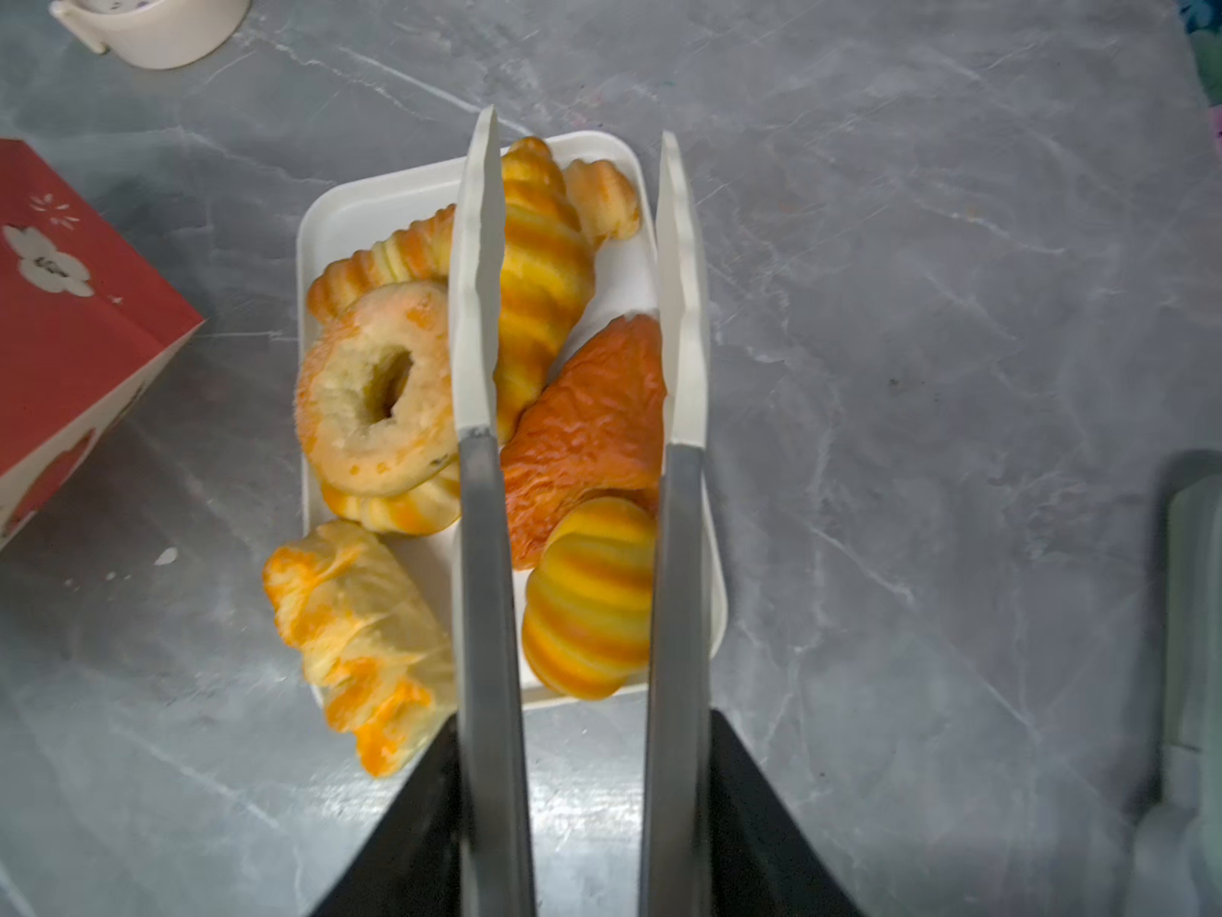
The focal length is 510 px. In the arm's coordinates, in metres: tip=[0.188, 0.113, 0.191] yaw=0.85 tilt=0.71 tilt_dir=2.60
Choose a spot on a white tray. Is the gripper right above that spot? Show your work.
White tray: pixel (367, 208)
Where the gripper would land: (621, 646)
Offset right in the picture ≈ -0.163 m
Offset up in the picture ≈ 0.247 m
Picture right, in the arm's axes = (cos(yaw), sin(yaw)) = (cos(0.85), sin(0.85)) = (0.660, 0.751)
Picture up, in the arm's axes = (-sin(yaw), cos(yaw)) = (-0.751, 0.660)
Move = offset right × picture right + offset up × picture up = -0.163 × (0.660, 0.751) + 0.247 × (-0.751, 0.660) = (-0.293, 0.041) m
Goal = tip + move = (0.188, 0.113) + (-0.293, 0.041) = (-0.105, 0.154) m
Length of the move = √((-0.293)² + 0.041²) = 0.296 m
Lined up (within 0.02 m)? 0.296 ≥ 0.02, so no
